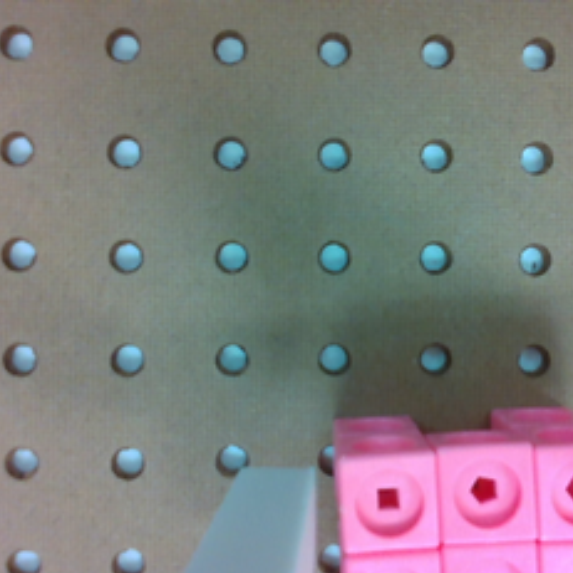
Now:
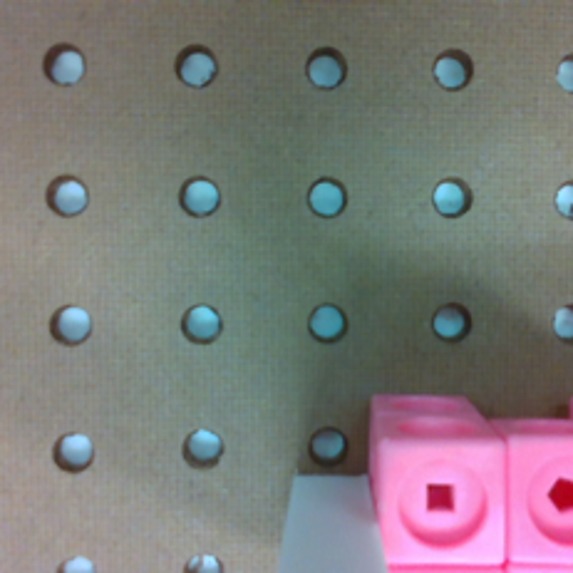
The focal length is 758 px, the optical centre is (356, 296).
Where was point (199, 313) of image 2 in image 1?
[230, 351]
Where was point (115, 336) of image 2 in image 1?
[162, 369]
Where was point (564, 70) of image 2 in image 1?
[527, 155]
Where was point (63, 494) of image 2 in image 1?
[119, 497]
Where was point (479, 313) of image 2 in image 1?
[458, 351]
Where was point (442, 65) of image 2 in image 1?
[428, 152]
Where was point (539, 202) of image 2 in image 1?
[506, 261]
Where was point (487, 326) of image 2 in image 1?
[464, 362]
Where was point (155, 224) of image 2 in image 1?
[195, 279]
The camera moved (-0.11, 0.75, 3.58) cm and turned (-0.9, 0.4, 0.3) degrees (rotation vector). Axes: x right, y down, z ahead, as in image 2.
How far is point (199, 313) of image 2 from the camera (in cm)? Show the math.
Match in image 1: (230, 351)
Lens distortion: small
Without the rotation = (230, 351) rotated by (0.9, -0.4, -0.3) degrees = (225, 340)
Parallax in y = 340 - 313 = 27 px
Pixels from centre = 340 - 296 = 44 px
Depth = (focal length · move down - pixels from centre · move ahead) / parallax = (758 · 0.75 - 44 · 3.58) / 27 = (568.5 - 157.52) / 27 = 410.98 / 27 = 15.2 cm
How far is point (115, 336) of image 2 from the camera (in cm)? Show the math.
Match in image 1: (162, 369)
Lens distortion: small
Without the rotation = (162, 369) rotated by (0.9, -0.4, -0.3) degrees = (157, 358)
Parallax in x = 157 - 115 = 42 px
Pixels from centre = 157 - 356 = -199 px
Depth = (focal length · move right - pixels from centre · move ahead) / parallax = (758 · (-0.11) - (-199) · 3.58) / 42 = (-83.38 - (-712.42)) / 42 = 629.04 / 42 = 15.0 cm
